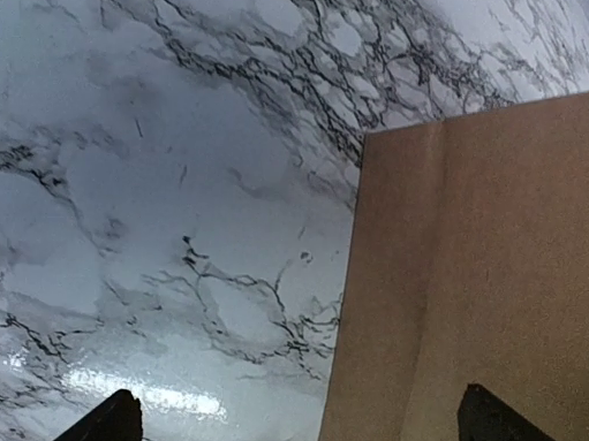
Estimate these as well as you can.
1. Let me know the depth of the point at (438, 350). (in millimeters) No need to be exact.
approximately 153 millimetres
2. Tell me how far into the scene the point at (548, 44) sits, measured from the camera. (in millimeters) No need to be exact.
approximately 339 millimetres
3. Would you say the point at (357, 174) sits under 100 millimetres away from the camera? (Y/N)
N
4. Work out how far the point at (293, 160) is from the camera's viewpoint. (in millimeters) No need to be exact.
approximately 200 millimetres
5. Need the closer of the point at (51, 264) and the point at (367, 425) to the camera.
the point at (51, 264)
